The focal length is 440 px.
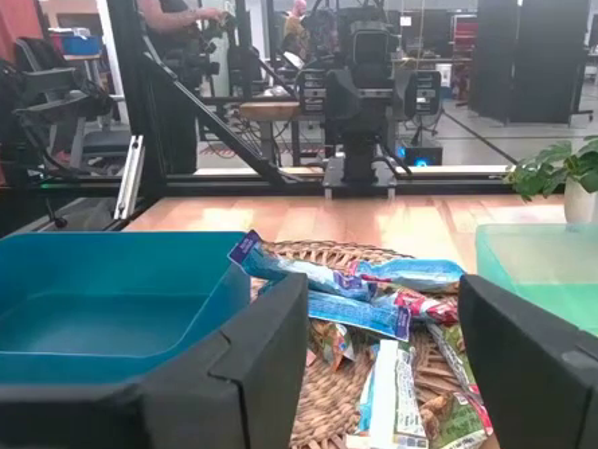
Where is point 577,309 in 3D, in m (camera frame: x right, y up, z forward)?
(0.272, -0.084, 0.395)

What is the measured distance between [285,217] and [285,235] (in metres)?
0.071

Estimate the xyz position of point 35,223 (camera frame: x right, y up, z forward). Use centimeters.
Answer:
(-42.7, 0.1, 76.0)

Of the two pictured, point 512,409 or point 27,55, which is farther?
point 27,55

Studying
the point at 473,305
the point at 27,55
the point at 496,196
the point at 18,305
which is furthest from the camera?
the point at 27,55

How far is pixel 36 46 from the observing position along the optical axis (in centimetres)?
256.0

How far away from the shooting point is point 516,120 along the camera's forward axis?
4.938 meters

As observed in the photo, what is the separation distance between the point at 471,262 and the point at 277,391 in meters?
0.471

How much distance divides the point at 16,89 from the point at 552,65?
5360 millimetres

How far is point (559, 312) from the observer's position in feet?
1.286

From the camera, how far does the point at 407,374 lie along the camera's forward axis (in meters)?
0.286

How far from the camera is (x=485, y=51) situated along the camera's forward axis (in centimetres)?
503.5

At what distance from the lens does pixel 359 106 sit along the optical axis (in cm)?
55.1

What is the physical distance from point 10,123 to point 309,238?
54.0 centimetres

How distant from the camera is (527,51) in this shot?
469.1 centimetres

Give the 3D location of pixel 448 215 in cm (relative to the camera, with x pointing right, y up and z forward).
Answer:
(22.6, 1.3, 63.8)

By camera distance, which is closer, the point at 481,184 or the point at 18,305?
the point at 18,305

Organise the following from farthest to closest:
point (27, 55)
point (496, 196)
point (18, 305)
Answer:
point (27, 55) → point (496, 196) → point (18, 305)

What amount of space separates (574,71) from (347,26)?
5.156m

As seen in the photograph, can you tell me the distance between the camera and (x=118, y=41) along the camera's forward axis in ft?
2.281

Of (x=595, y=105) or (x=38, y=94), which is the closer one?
(x=38, y=94)

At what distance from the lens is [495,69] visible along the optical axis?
4.984 metres

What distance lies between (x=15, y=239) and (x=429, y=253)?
444 millimetres
